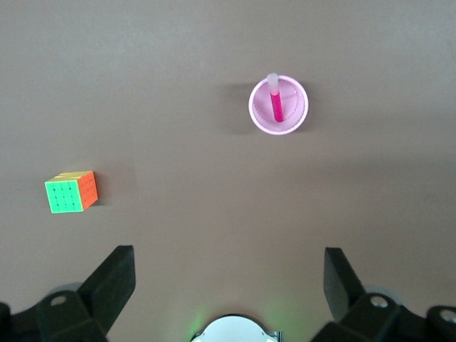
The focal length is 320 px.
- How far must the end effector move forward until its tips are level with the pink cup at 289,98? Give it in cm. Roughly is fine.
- 43 cm
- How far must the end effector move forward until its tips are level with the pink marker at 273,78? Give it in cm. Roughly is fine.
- 32 cm
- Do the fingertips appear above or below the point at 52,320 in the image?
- Above
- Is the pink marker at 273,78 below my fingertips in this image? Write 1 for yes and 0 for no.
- 0
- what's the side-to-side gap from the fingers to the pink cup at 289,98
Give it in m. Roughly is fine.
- Right: 0.08 m
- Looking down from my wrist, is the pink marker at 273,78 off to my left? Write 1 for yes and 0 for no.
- 0
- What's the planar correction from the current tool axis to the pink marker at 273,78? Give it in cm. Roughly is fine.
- Right: 4 cm / up: 13 cm
